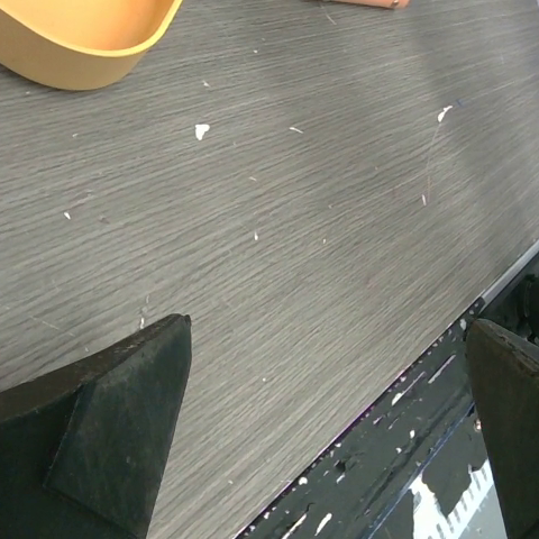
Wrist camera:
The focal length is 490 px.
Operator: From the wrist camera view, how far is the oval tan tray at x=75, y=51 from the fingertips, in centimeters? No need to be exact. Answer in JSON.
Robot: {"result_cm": 14}
